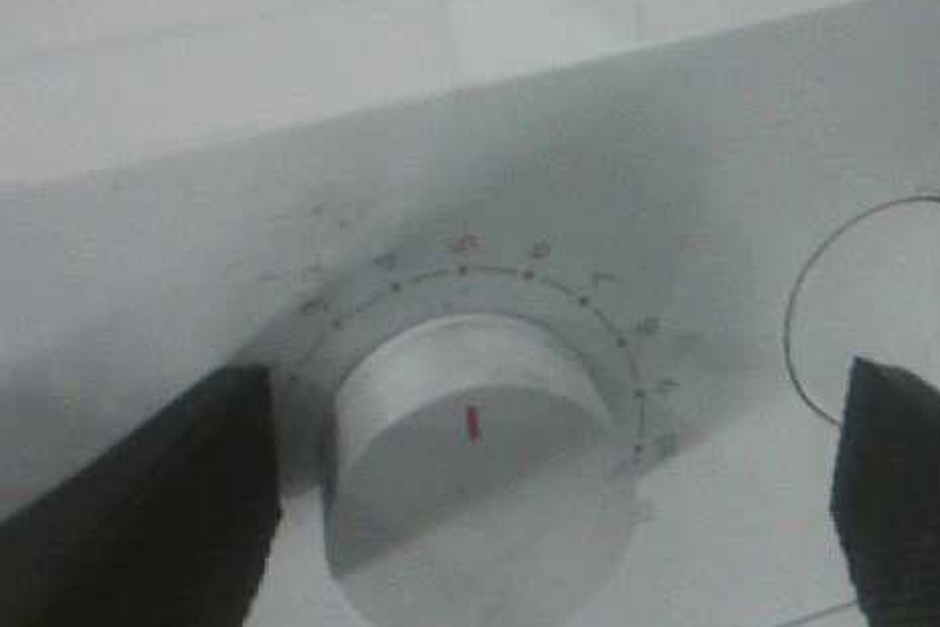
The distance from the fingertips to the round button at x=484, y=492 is 1 centimeter.
